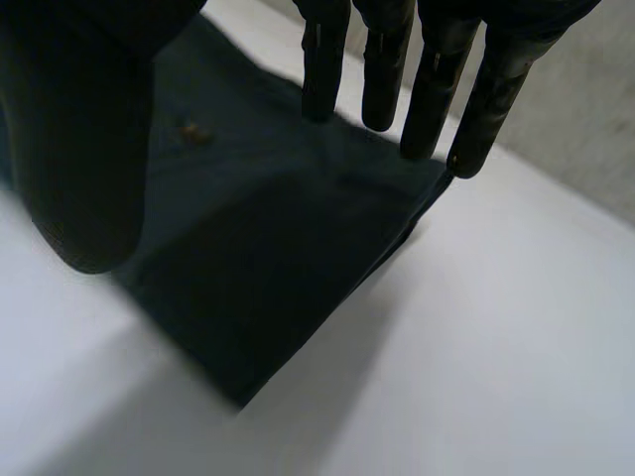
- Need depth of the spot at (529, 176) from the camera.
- Roughly 0.561 meters from the viewpoint.
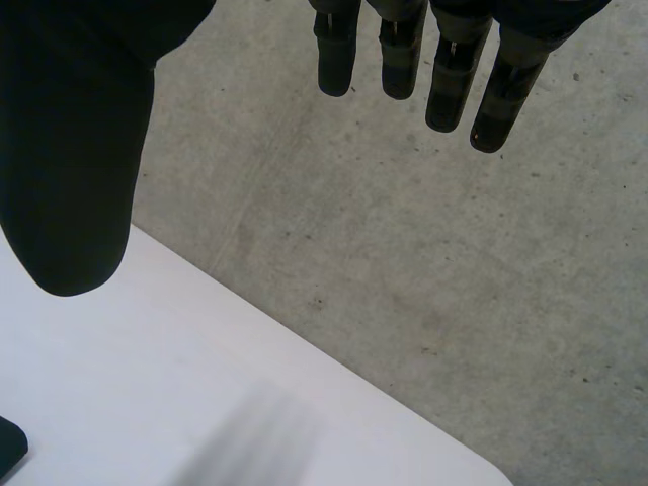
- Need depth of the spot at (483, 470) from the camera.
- Roughly 0.647 meters from the viewpoint.
